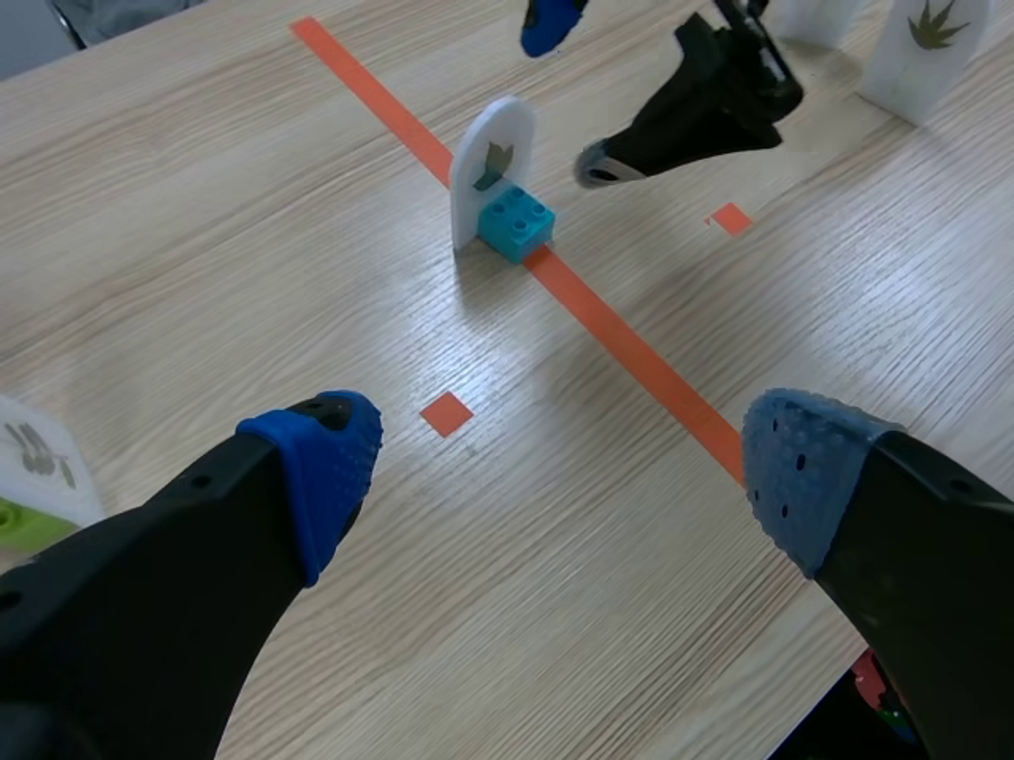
Ignore everything else; how wide is the blue brick? (Unit: cm) 3.6cm
Please tell me the depth of the blue brick as seen from the camera. (Unit: cm) 34.6cm
